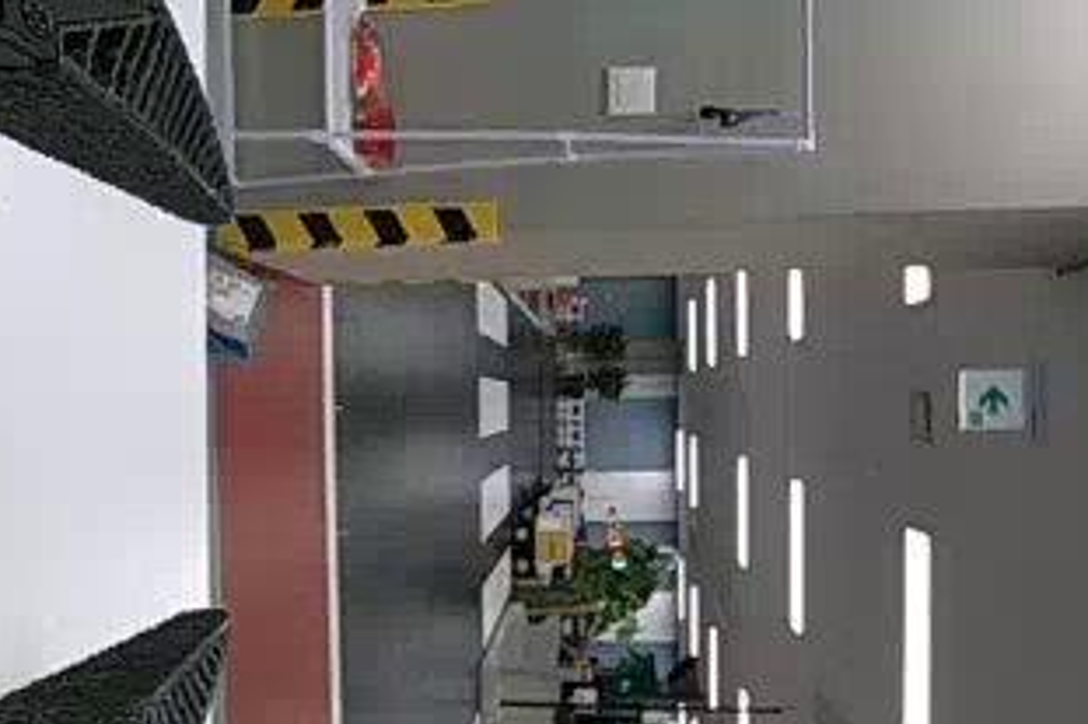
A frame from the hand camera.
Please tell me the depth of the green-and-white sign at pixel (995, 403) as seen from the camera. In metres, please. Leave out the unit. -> 2.796
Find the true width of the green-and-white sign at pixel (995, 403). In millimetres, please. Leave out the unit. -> 223
